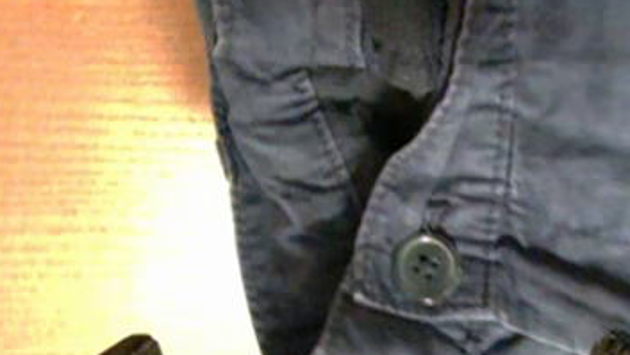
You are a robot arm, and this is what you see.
### What's the distance to the spot at <247, 197> from the camera position?
approx. 6.3 inches

### Tell me how far into the scene the spot at <300, 141> sits, measured from the camera.
approx. 6.1 inches

### Work out how far the spot at <297, 323> is from the camera's viewpoint.
approx. 6.5 inches

### Camera distance of the spot at <450, 18>?
approx. 5.7 inches

### Compute the depth of the spot at <620, 197> in camera coordinates.
approx. 6.4 inches

### How far does the spot at <223, 132> lie from the point of view of this shot?
approx. 6.2 inches

### I'd like the distance from the camera to the spot at <484, 350>.
approx. 6.3 inches

